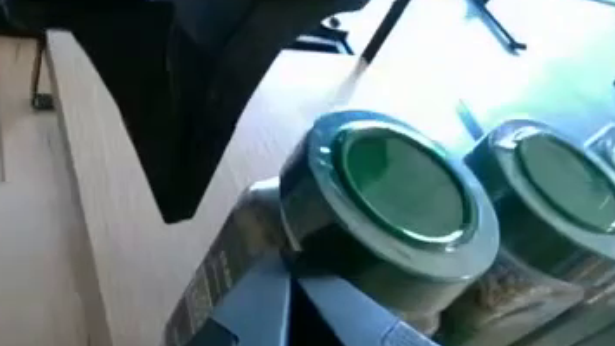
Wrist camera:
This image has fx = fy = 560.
farther from camera (the spot at (295, 96) vs the spot at (513, 57)) = spot at (513, 57)
the spot at (165, 19) range from camera (mm) = 109
further back: the spot at (572, 173) or the spot at (186, 256) = spot at (186, 256)
the spot at (170, 272) depth value (mm) = 201
